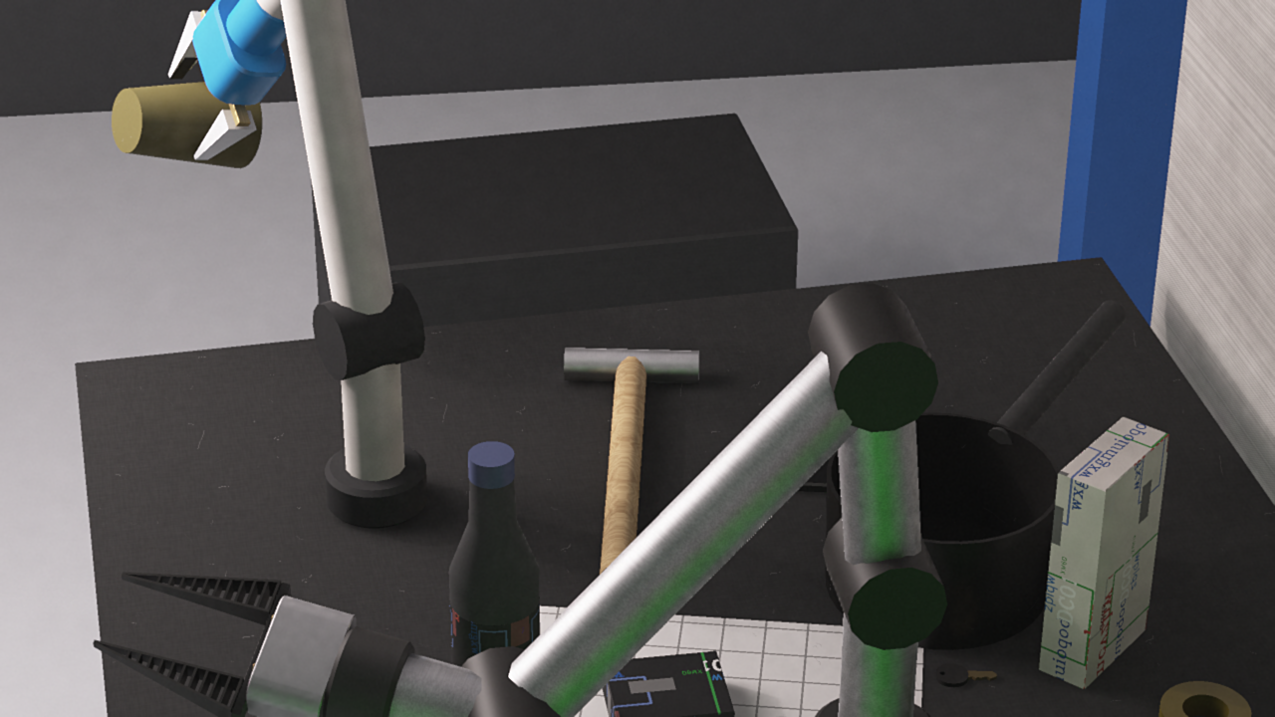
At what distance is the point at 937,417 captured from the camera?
219.6 cm

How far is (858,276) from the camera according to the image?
3.977 m

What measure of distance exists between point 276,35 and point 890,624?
29.09 inches

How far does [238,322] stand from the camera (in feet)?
12.683

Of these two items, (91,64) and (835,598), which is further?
(91,64)

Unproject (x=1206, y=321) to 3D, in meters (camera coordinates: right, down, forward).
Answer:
(0.490, -0.032, 2.523)

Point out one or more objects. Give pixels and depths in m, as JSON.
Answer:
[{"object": "box", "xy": [1103, 551], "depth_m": 2.011}, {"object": "key", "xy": [960, 675], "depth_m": 2.076}]

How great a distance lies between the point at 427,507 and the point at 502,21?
2.221 m

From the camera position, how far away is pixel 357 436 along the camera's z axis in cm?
220.7

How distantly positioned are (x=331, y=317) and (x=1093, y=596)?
58.7cm

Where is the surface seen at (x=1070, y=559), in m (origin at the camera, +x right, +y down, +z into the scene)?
(0.299, 0.139, 2.024)

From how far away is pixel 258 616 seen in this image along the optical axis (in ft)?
5.972

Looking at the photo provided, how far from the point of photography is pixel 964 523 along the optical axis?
2234 millimetres

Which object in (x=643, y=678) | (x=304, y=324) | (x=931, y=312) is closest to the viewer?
(x=643, y=678)

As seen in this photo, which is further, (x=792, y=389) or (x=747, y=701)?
(x=747, y=701)

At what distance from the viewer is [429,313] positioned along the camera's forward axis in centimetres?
326.6

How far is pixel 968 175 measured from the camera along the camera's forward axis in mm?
4225

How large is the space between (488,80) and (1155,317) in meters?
1.961
